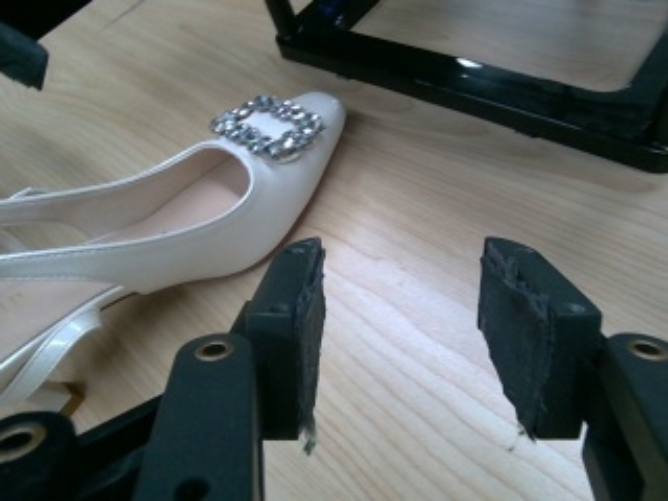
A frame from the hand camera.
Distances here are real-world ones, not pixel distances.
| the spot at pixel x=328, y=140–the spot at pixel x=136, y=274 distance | 11.2 centimetres. |
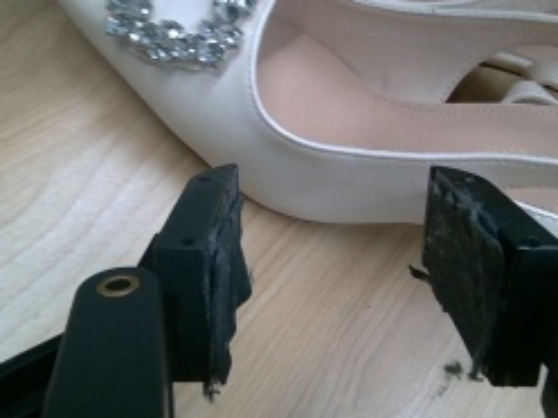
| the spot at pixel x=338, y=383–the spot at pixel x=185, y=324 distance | 10.5 centimetres. |
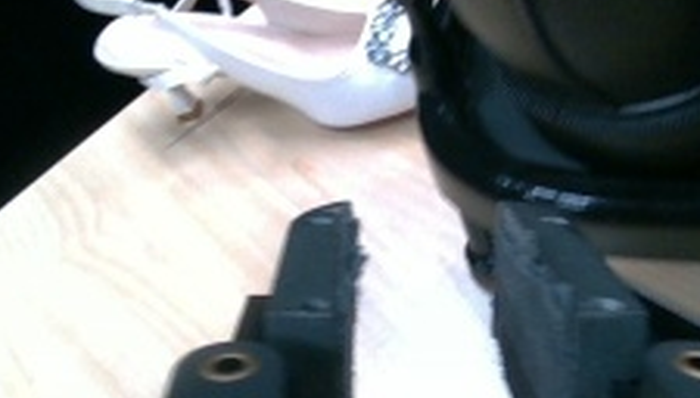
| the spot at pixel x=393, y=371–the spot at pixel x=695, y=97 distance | 17.7 centimetres. |
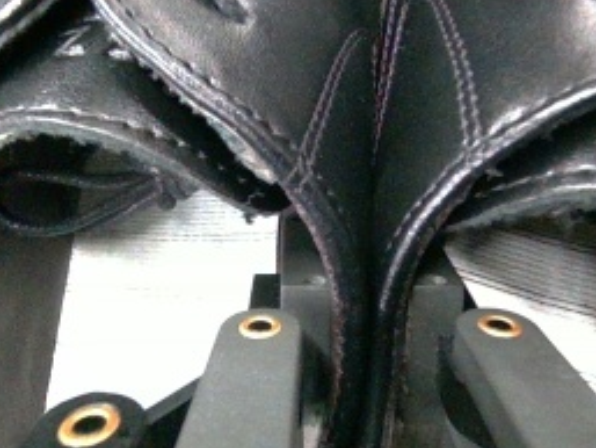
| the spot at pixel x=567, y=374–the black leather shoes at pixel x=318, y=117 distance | 5.1 centimetres. |
